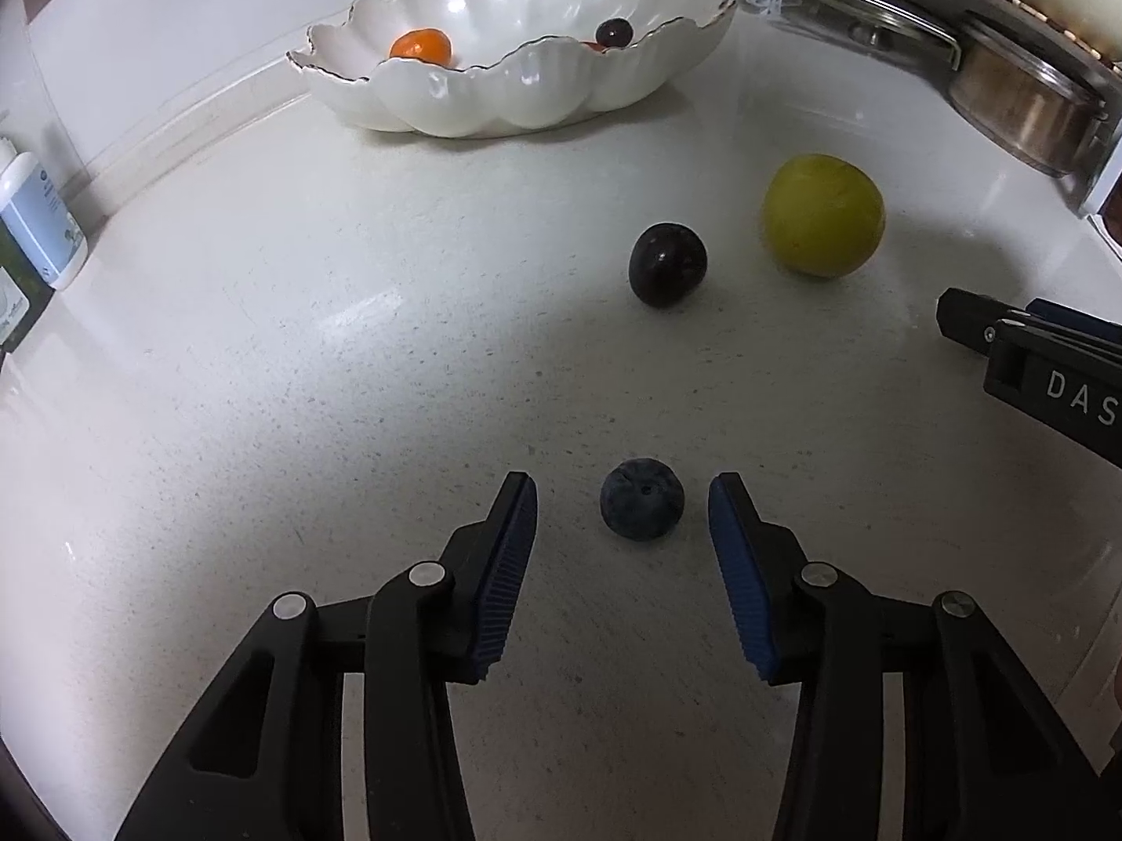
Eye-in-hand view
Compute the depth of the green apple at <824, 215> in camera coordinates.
155 millimetres
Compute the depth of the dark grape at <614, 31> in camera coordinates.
281 millimetres
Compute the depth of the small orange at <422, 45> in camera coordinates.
253 millimetres
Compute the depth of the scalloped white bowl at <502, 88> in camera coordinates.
180 millimetres
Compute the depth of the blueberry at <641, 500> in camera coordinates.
122 millimetres
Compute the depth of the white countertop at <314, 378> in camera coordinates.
155 millimetres
